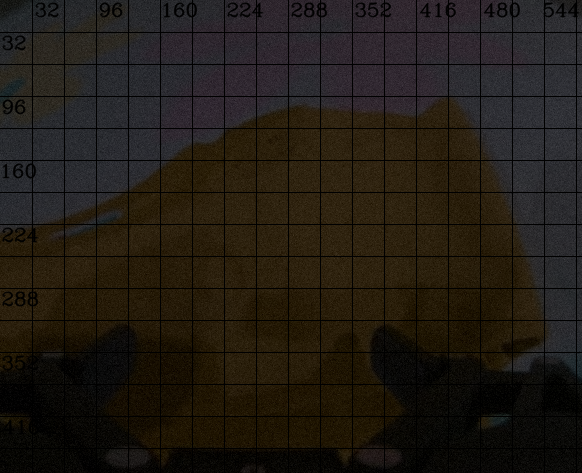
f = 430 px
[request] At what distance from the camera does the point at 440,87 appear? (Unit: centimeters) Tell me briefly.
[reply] 24.3 cm, roughly.
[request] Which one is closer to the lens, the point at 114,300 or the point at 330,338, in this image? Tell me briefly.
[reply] Going with the point at 330,338.
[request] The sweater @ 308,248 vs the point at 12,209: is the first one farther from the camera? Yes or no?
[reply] no
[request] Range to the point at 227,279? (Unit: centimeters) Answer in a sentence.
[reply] That's 18.7 cm.
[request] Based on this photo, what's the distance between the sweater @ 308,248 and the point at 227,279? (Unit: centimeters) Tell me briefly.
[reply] Approximately 3.8 cm.
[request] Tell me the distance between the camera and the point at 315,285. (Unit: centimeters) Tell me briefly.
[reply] Roughly 17.7 cm.
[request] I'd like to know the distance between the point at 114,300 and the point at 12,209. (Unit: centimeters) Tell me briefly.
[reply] Around 14.7 cm.
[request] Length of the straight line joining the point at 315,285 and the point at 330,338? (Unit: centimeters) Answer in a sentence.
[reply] They're about 2.3 cm apart.
